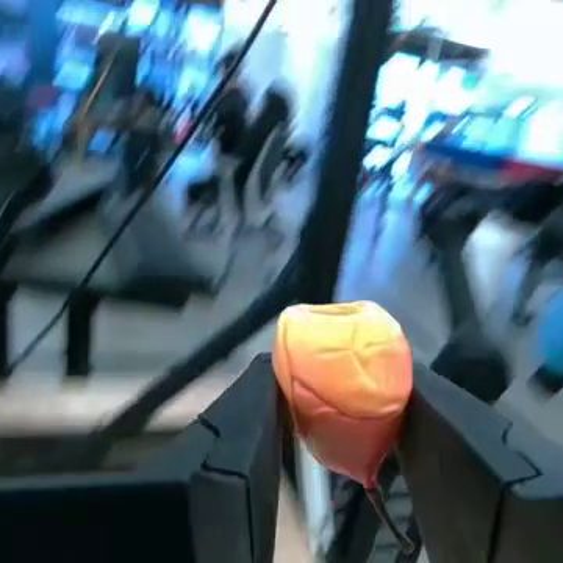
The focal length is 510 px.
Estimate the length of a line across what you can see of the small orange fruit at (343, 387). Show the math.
Physical size ≈ 3.2 cm
Opposite edges: (343, 304), (343, 474)
Size in the image = 474 - 304 = 170 px
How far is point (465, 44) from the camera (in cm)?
330.7
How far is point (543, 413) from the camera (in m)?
2.43
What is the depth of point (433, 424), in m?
0.08
